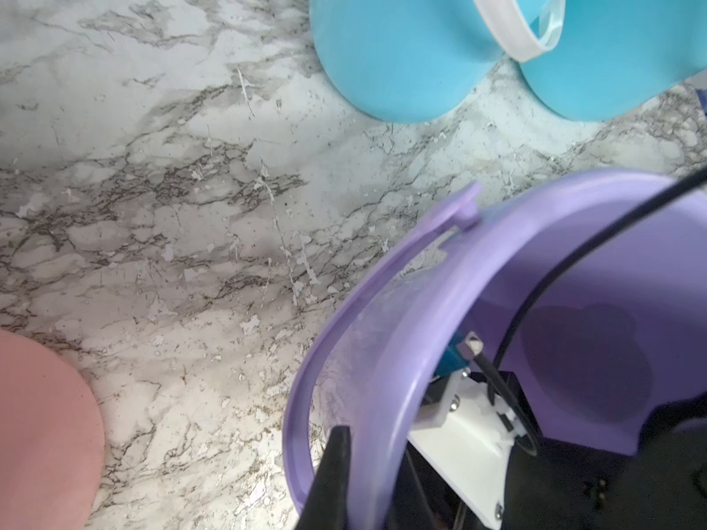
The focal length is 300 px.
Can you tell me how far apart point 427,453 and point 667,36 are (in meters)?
0.325

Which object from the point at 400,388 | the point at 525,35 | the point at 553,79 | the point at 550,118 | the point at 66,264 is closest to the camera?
the point at 400,388

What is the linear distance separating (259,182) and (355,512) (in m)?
0.240

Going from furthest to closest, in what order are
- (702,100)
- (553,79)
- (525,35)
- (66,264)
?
1. (702,100)
2. (553,79)
3. (66,264)
4. (525,35)

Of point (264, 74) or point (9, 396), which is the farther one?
point (264, 74)

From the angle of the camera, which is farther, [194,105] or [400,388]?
[194,105]

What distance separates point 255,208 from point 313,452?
0.625 feet

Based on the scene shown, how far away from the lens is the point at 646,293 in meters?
0.145

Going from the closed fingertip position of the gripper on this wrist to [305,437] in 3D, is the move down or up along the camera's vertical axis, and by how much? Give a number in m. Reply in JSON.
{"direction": "down", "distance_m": 0.022}

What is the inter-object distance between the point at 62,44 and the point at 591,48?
0.435 m

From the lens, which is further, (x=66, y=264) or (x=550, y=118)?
(x=550, y=118)

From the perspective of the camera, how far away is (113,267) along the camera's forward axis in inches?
8.90

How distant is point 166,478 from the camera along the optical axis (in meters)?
0.213

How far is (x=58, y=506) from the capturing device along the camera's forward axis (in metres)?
0.193

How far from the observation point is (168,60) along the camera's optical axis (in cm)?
25.8

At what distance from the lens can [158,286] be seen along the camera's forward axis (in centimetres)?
23.0

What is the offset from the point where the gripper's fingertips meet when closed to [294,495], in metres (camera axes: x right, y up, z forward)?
(-0.028, -0.046, 0.039)

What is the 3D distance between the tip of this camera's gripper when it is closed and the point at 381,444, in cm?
3.3

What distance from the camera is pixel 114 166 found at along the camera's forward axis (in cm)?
23.7

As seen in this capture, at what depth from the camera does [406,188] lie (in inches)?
11.21

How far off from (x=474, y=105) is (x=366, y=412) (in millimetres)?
337

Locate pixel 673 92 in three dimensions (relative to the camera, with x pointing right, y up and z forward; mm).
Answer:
(418, 212, 384)

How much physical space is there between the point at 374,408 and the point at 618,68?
34.8 centimetres

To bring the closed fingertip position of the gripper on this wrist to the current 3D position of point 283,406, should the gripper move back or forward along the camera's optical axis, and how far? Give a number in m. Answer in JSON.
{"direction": "forward", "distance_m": 0.141}

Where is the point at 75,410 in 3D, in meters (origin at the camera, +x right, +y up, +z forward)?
(-0.181, -0.089, 0.195)

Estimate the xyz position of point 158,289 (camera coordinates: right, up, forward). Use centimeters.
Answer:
(-14.9, -1.8, 23.0)

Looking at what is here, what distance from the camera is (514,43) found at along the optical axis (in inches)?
6.31
